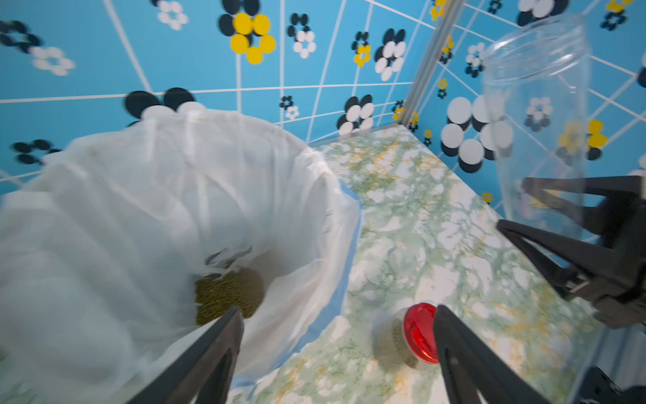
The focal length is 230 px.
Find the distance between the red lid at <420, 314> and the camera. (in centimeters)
About 30.3 cm from the camera.

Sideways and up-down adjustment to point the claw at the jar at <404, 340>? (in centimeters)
Just 9.3 cm to the right and 21.0 cm down.

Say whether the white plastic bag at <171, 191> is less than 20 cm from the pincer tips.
No

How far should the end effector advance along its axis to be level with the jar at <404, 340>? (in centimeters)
About 11.8 cm, forward only.

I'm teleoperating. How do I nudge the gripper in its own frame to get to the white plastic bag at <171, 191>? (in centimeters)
In the end effector's own frame, reaching the white plastic bag at <171, 191> takes a move of 20.2 cm to the left, 4.0 cm down and 18.7 cm forward.

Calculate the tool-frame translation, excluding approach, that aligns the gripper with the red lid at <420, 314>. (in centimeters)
Aligning the claw with the red lid at <420, 314> in the gripper frame takes 11.7 cm to the right and 18.9 cm down.

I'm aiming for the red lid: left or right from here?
Should be right.

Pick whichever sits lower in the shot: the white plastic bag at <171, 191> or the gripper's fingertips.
The gripper's fingertips are lower in the shot.

